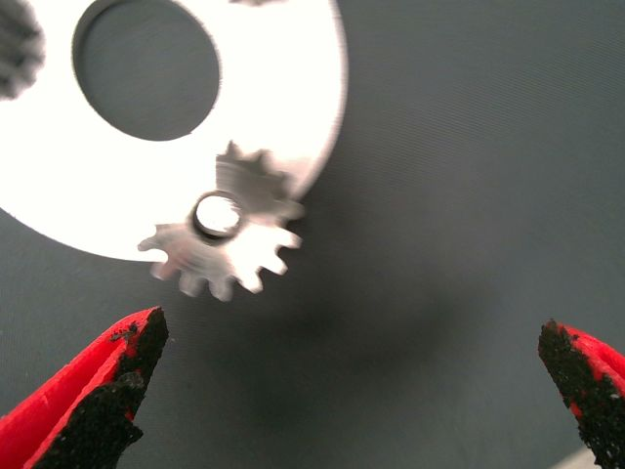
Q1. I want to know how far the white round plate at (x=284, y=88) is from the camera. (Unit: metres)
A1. 0.137 metres.

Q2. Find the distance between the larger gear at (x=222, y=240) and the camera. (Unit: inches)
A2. 4.5 inches.

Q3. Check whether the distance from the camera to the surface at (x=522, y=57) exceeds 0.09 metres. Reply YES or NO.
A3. YES.

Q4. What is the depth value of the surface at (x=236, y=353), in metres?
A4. 0.163 metres.

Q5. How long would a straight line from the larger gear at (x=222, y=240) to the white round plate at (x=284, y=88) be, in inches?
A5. 2.4 inches.

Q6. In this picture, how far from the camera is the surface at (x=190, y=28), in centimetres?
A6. 13.4 centimetres.

